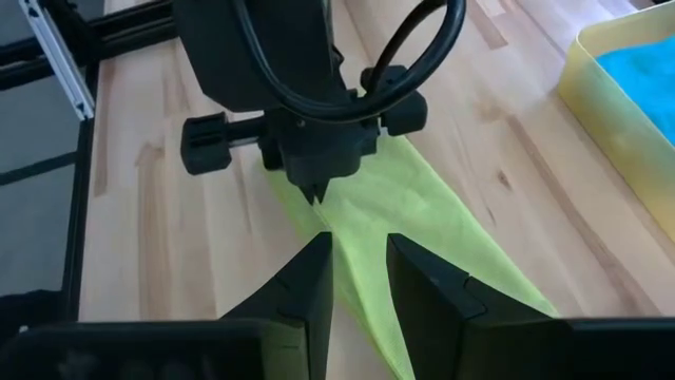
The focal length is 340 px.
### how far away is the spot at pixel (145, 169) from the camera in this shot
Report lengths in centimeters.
Maybe 40.6 cm.

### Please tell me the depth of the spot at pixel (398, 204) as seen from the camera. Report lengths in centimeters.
I'd say 34.5 cm.

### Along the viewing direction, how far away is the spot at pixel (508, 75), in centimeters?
Depth: 39.8 cm.

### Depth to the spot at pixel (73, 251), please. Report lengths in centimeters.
Somewhere near 36.8 cm.

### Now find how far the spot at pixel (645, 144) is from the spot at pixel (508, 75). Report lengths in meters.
roughly 0.157 m

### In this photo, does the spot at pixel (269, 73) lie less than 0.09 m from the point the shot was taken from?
no

